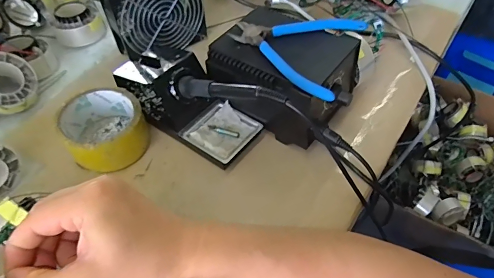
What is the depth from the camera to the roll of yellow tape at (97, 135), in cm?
39.9
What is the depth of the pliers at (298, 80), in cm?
38.8
